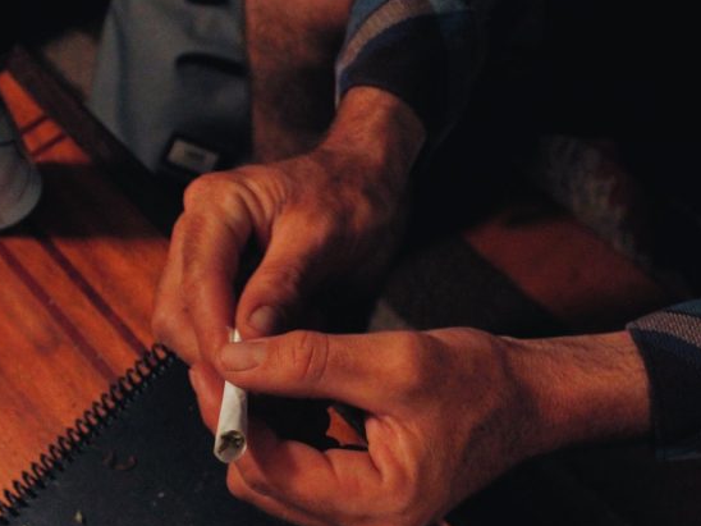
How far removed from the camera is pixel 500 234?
1489 mm

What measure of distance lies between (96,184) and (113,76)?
2.06 feet

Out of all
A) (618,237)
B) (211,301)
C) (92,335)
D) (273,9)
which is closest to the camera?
(211,301)

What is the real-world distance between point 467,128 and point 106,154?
50 centimetres

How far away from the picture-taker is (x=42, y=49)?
1.74 meters

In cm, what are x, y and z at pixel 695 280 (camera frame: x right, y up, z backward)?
(49, -2, -132)

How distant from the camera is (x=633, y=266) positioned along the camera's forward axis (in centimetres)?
142

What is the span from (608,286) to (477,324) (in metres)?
0.21

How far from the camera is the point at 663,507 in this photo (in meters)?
1.24

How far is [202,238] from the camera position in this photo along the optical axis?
0.72 meters

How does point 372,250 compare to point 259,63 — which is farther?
point 259,63

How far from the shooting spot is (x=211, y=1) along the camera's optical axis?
142cm

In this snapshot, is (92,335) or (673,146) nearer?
(92,335)

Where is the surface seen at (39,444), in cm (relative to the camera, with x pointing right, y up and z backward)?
(-24, -14, -76)

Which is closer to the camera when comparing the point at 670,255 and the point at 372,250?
the point at 372,250

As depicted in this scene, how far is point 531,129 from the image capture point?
119 centimetres

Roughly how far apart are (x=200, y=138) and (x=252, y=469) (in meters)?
0.87

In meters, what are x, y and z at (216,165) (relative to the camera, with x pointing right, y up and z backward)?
(-0.19, 0.14, -1.42)

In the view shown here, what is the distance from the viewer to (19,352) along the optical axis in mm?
810

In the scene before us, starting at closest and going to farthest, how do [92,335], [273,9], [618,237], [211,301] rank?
[211,301], [92,335], [273,9], [618,237]

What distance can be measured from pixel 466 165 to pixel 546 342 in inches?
28.5

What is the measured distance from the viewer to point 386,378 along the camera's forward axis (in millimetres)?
623

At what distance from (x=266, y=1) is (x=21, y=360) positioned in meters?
0.55
